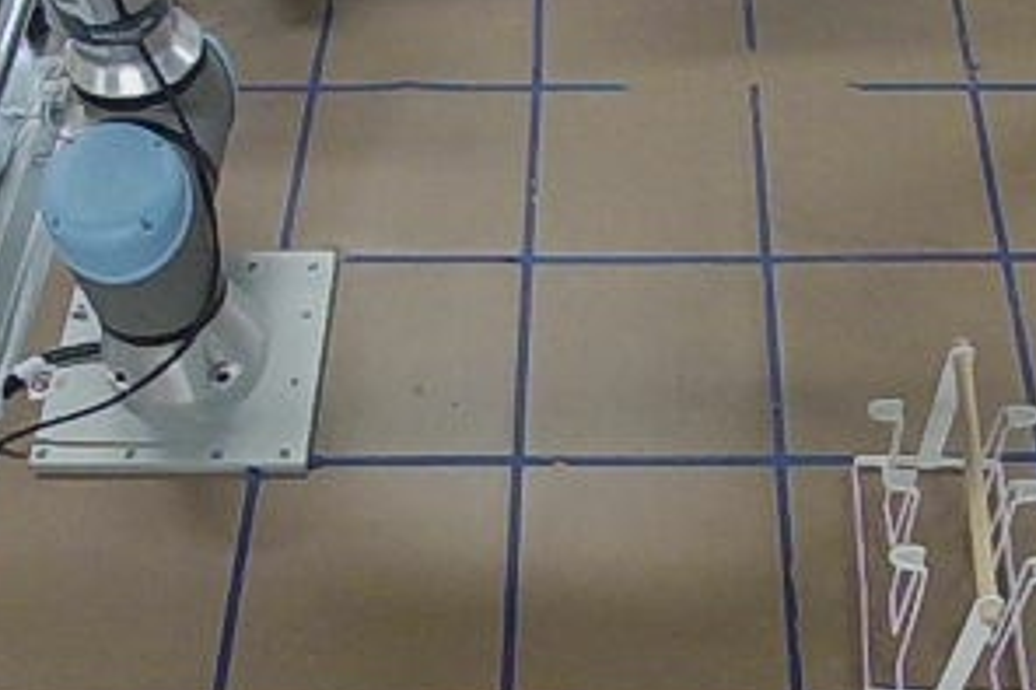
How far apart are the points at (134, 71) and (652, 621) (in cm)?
62.8
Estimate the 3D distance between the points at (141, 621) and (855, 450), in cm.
64.7
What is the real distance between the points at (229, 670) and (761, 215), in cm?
68.7
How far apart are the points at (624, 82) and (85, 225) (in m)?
0.634
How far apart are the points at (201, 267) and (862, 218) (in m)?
0.650
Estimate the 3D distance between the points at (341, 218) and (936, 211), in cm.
61.3
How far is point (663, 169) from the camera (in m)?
1.352
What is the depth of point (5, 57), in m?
2.408
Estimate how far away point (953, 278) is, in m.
1.280
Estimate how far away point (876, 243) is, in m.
1.306
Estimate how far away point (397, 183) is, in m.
1.346
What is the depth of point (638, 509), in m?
1.155
